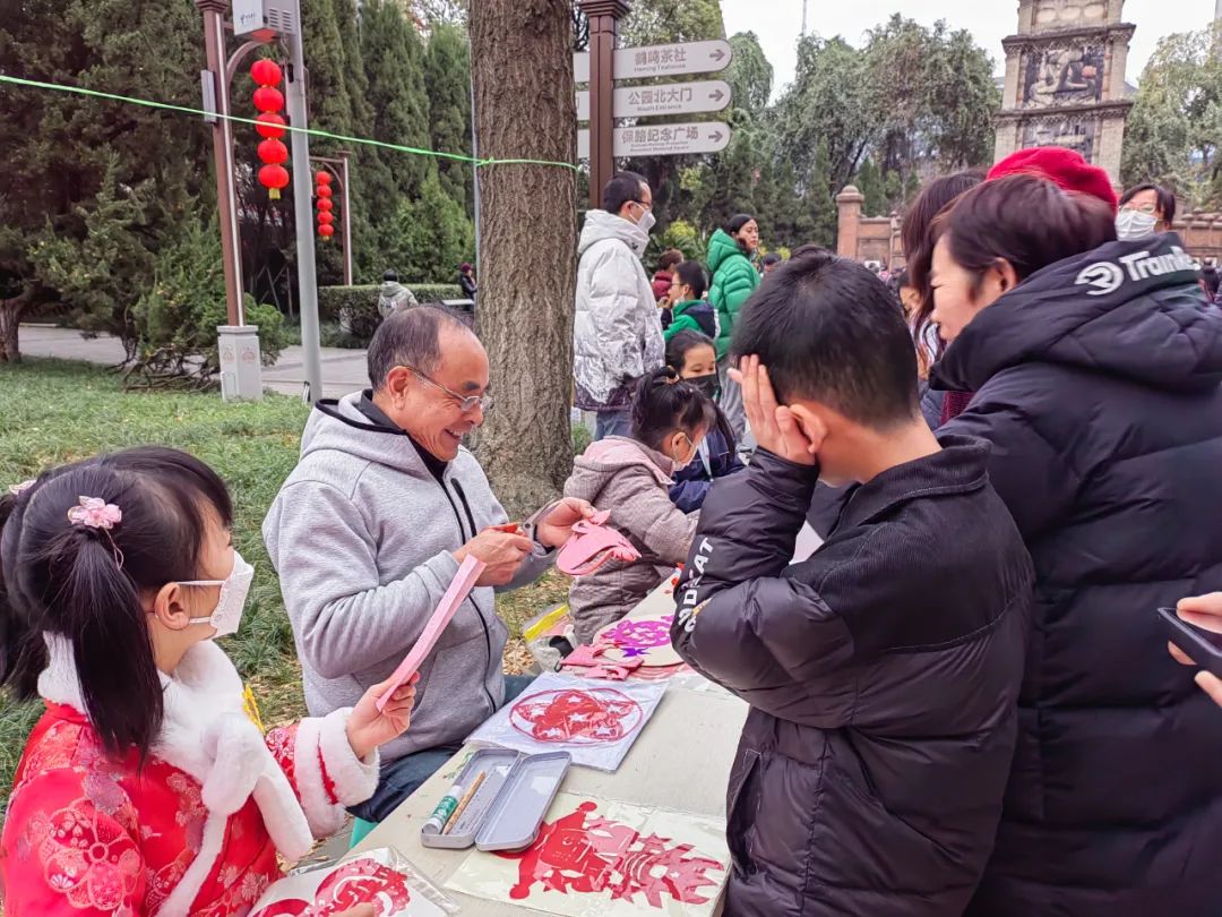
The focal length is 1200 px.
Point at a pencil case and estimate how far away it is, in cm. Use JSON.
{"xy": [499, 800], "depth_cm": 159.0}
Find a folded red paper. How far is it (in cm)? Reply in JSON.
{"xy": [436, 624], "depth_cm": 157.0}
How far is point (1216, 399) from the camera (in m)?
1.46
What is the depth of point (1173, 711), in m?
1.42
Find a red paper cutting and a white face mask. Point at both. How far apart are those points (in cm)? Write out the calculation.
Red paper cutting: pixel (612, 864), depth ≈ 148.6 cm
White face mask: pixel (227, 598), depth ≈ 144.6 cm
Gap in the image plane ≈ 57.3 cm
Depth gap = 148.6 − 144.6 = 4.0 cm
Straight-line distance = √(gap in the image plane² + depth gap²) = √(57.3² + 4.0²) = 57.4 cm
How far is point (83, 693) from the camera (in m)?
1.30
